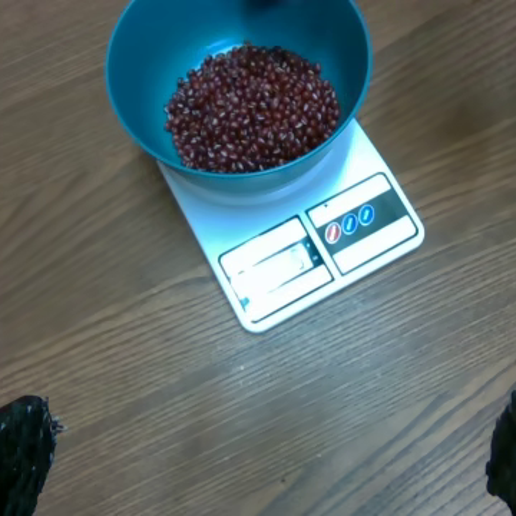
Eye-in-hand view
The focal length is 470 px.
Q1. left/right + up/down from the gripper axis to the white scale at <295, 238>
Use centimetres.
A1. Right 1.2 centimetres, then down 6.6 centimetres.

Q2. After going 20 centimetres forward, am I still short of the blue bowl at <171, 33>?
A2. Yes.

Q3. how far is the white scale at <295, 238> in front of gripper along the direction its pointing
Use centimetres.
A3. 24.5 centimetres.

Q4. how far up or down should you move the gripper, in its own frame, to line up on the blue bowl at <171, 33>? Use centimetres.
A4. Up 7.1 centimetres.

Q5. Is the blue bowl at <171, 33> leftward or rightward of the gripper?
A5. Left.

